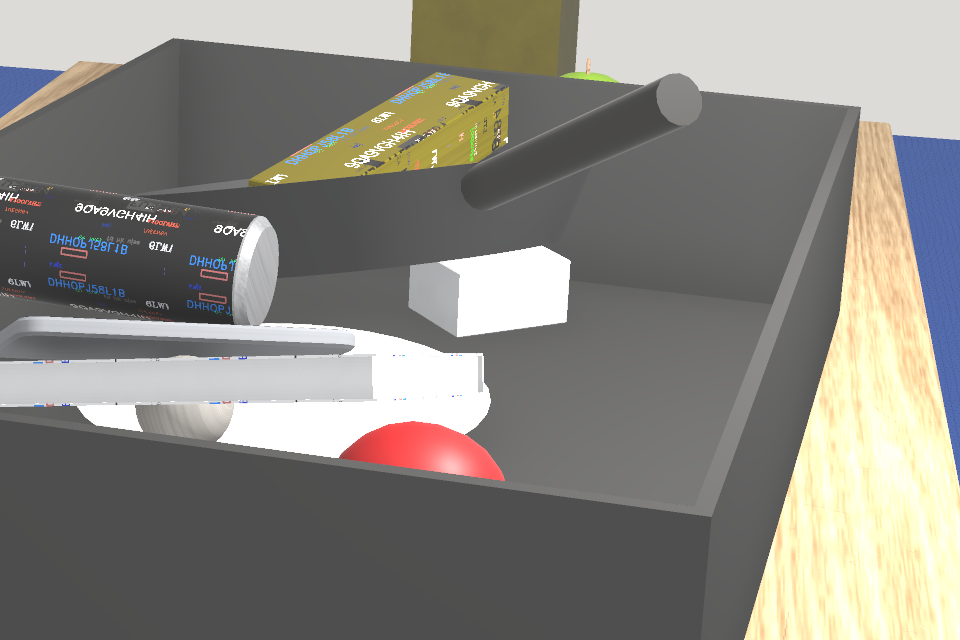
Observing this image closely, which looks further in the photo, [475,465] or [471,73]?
[471,73]

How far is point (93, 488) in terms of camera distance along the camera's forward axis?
78.0cm

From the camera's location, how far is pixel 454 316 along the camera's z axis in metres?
1.24

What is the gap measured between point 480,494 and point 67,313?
0.54 m

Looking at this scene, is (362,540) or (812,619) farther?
(812,619)

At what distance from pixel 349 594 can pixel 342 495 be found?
0.04 meters

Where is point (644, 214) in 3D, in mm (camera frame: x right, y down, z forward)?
(93, -60, 1329)

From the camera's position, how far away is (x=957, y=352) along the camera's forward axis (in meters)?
4.17

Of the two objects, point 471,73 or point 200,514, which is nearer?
point 200,514

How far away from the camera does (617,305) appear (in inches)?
51.61

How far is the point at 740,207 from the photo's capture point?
1315 mm

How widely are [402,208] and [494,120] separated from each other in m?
0.20

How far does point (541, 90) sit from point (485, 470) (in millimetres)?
473

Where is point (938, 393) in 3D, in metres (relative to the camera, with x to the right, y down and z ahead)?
(0.236, 0.038, 1.208)

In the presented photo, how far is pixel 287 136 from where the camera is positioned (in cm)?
136.4

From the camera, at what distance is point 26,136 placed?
1.16 meters

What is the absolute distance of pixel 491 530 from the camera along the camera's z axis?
29.57 inches
